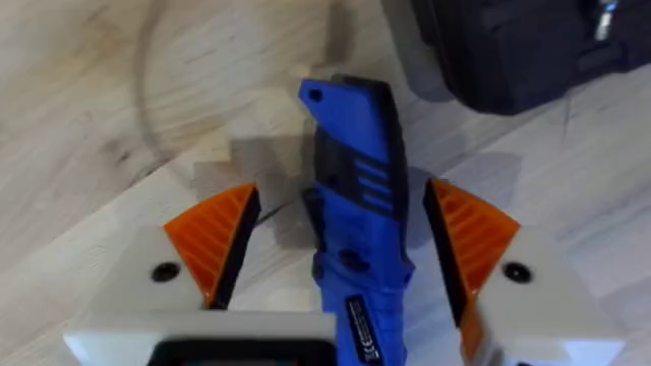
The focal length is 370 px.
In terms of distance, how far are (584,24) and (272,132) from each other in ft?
0.487

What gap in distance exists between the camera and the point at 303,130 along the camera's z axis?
0.209 meters

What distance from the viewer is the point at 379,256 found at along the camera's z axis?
0.189m

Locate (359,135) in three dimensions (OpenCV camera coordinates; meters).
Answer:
(0.014, -0.019, 0.171)

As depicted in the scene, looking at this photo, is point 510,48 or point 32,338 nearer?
point 510,48

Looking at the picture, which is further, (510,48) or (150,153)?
(150,153)

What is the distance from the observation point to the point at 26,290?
0.764ft

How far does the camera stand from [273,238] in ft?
0.752

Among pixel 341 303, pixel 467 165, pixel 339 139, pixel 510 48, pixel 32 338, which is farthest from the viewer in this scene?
pixel 32 338

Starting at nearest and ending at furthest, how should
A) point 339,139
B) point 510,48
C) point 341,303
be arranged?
point 510,48
point 339,139
point 341,303

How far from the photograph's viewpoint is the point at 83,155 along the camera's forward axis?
0.207 m

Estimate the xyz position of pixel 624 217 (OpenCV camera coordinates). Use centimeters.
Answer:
(18.7, 2.5, 23.6)

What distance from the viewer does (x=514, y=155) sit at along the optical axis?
21.9cm

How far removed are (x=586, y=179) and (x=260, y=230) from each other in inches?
7.90

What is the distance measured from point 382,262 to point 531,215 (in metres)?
0.110

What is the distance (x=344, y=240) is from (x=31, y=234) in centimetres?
18.8

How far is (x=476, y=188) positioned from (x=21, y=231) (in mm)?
272

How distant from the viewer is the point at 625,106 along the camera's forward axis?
21.3cm

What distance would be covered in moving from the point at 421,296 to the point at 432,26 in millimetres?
169

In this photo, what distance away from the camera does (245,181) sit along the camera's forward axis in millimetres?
217

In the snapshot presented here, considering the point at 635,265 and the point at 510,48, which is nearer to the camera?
the point at 510,48

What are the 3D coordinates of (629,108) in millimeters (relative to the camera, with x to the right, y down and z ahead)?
(172, -40, 214)

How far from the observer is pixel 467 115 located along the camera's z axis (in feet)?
0.691
